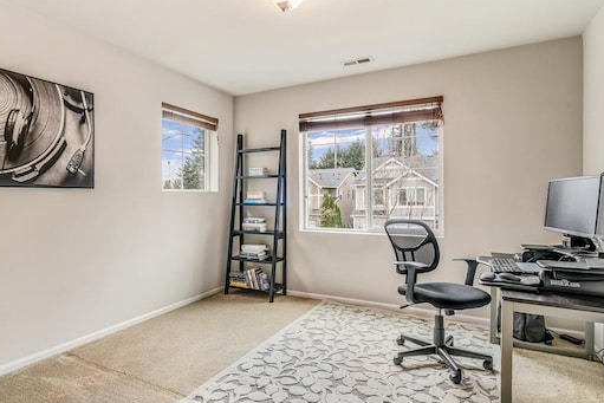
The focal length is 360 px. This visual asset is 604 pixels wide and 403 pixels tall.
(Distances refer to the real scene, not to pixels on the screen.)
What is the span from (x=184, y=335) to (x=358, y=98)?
280cm

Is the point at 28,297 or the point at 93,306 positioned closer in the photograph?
the point at 28,297

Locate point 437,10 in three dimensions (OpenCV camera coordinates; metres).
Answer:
(0.92, -1.31, 2.50)

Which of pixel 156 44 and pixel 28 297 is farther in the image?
pixel 156 44

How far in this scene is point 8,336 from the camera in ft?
7.19

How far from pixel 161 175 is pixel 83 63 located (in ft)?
3.82

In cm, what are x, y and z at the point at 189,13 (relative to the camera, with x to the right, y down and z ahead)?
(-78, -131, 240)

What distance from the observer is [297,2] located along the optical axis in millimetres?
2103

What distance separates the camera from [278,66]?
3.47 meters

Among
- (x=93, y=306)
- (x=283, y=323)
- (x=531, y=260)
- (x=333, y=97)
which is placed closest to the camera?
(x=531, y=260)

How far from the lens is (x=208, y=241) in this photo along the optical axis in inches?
158

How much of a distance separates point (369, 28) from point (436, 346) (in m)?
2.33

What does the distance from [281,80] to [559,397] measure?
3.41 m

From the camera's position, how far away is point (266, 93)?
4.23 metres

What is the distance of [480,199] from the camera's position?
3.32 m

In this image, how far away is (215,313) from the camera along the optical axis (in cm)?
342

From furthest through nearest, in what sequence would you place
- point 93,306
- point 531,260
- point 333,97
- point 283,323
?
point 333,97 > point 283,323 > point 93,306 > point 531,260

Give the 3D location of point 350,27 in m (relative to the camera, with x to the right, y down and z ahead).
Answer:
(0.36, -1.31, 2.71)

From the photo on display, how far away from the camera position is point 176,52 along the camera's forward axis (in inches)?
120

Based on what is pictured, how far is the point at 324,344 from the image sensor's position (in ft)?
9.14

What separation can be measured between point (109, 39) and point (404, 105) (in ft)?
8.85

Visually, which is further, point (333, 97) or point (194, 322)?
point (333, 97)

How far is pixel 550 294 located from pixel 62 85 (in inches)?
125
